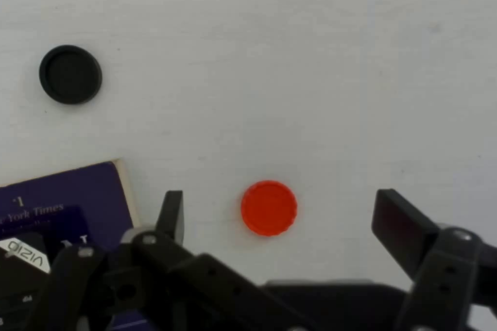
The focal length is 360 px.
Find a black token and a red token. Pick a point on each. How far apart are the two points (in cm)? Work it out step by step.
Black token: pixel (70, 72), depth: about 19.3 cm
Red token: pixel (268, 200), depth: about 20.1 cm
Offset across the image: about 13.0 cm
Depth offset = 20.1 - 19.3 = 0.8 cm
Distance = sqrt(offset across the image^2 + depth offset^2) = sqrt(13.0^2 + 0.8^2) = 13.0 cm
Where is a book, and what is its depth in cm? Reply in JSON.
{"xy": [72, 205], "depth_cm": 17.4}
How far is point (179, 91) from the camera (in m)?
0.199
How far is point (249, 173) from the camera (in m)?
0.204
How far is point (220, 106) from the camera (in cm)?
20.0
